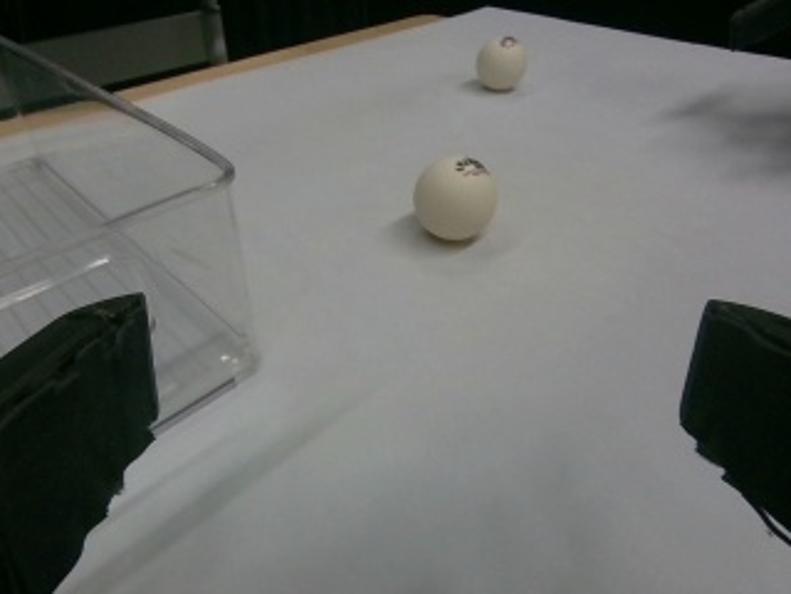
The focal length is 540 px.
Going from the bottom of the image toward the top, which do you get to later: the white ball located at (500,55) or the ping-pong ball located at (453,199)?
the white ball
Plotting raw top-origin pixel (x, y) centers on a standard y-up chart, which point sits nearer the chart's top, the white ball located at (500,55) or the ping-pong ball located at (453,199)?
the ping-pong ball
